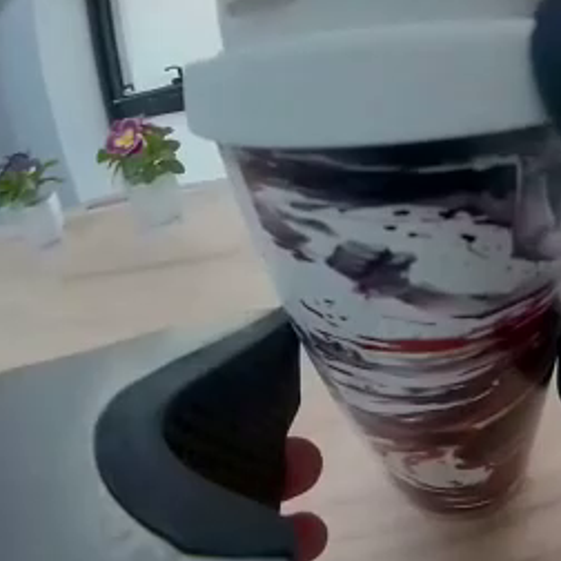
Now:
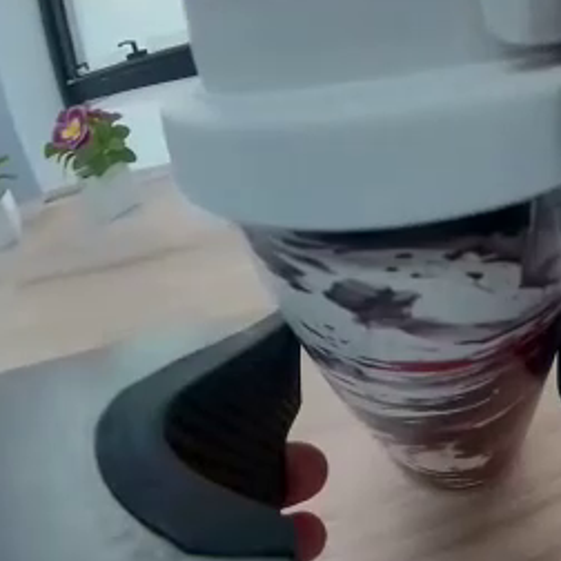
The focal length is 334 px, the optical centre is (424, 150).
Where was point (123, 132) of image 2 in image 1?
[174, 145]
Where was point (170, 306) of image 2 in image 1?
[211, 303]
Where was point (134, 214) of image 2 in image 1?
[178, 223]
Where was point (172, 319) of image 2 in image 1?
[213, 314]
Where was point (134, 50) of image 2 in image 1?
[180, 75]
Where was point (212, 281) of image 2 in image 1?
[254, 283]
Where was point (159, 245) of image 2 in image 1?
[202, 250]
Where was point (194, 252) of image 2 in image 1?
[237, 257]
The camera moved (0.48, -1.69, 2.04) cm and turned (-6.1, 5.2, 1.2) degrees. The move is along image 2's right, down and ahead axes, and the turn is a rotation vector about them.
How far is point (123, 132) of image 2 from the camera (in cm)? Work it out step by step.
In image 1: (174, 145)
Lens distortion: too large to triangulate
Depth by eye ≈ 35.7 cm
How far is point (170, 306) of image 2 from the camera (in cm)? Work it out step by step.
In image 1: (211, 303)
Lens distortion: too large to triangulate
Depth by eye ≈ 21.8 cm
